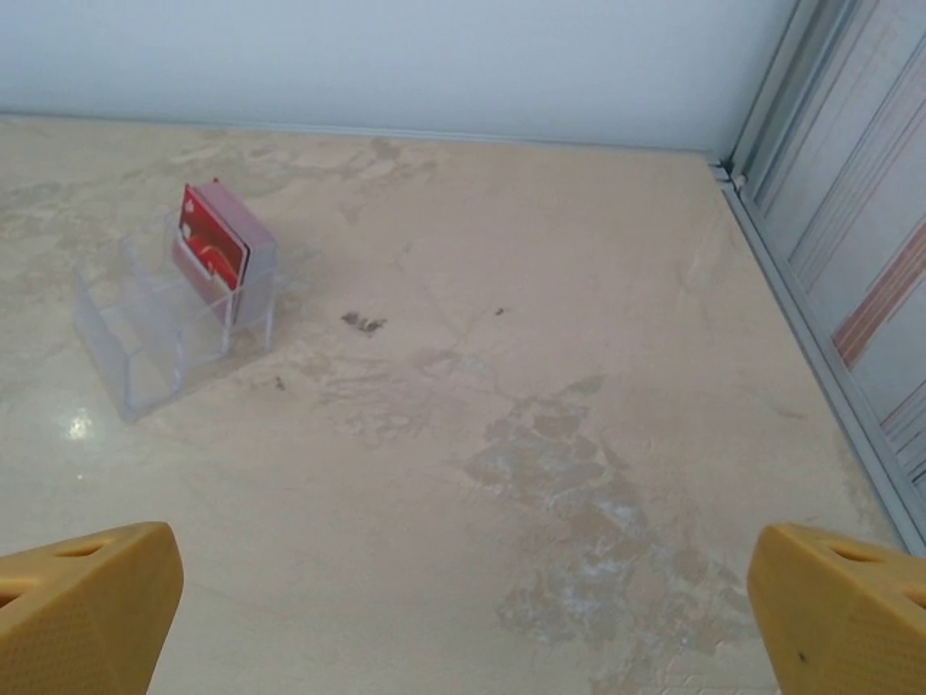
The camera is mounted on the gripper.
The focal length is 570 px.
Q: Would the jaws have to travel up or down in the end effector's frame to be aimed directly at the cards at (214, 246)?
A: down
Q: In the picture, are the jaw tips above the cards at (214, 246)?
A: nope
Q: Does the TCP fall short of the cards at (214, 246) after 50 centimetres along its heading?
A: nope
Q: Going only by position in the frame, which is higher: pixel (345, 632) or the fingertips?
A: the fingertips
